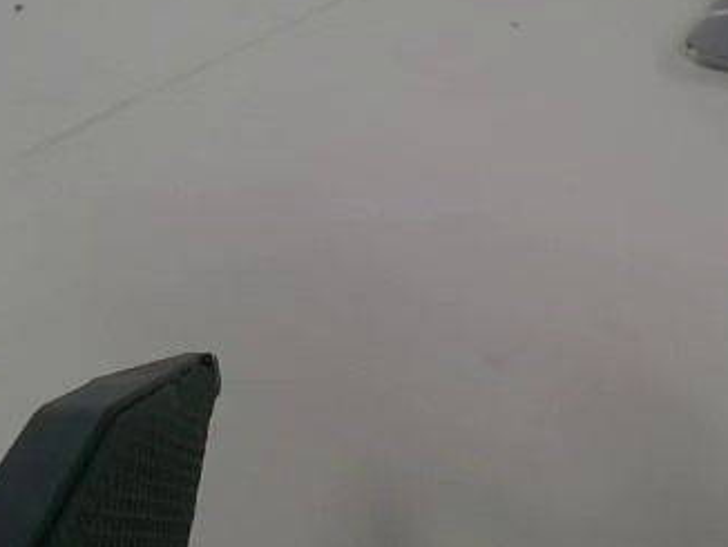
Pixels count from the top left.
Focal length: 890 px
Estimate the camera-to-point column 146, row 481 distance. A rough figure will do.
approximately 3in
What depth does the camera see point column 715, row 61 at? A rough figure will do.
approximately 9in
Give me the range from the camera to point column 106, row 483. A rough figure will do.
approximately 3in
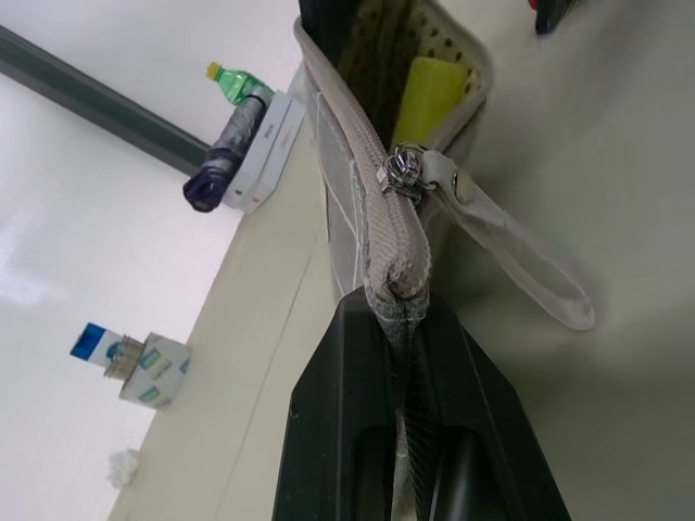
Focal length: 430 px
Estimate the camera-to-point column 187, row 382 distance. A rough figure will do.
approximately 20in
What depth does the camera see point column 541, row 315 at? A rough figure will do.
approximately 5in
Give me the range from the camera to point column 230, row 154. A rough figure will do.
approximately 23in
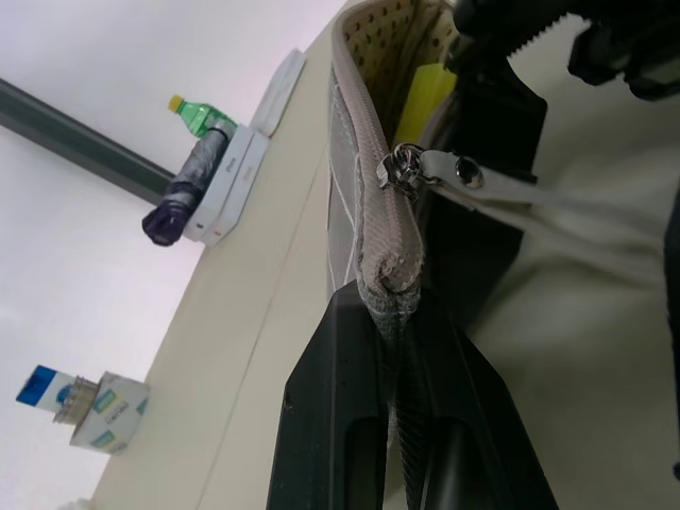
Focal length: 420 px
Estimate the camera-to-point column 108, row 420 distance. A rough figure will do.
approximately 19in
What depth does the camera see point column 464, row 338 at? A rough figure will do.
approximately 3in
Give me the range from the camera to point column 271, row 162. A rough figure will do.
approximately 22in
